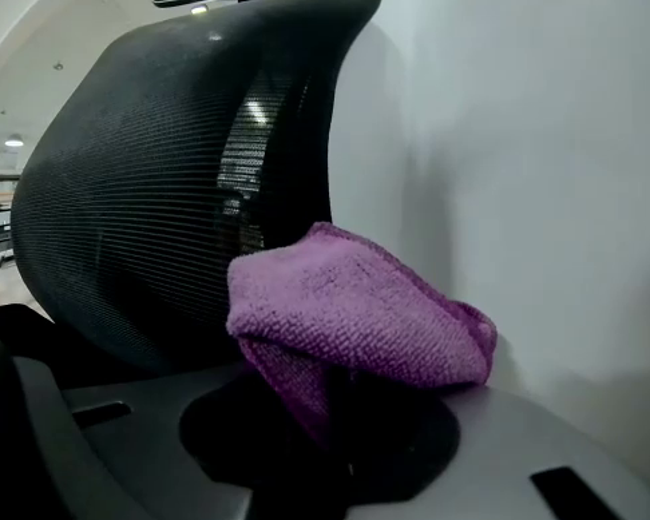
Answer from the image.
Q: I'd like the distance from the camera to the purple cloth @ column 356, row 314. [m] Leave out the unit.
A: 0.067
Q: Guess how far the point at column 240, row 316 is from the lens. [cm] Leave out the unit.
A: 7.0
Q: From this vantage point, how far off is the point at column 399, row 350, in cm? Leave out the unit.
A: 6.2
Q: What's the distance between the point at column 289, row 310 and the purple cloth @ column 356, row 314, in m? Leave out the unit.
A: 0.023
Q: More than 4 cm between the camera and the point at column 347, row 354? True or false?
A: True.
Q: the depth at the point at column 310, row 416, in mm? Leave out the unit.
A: 69
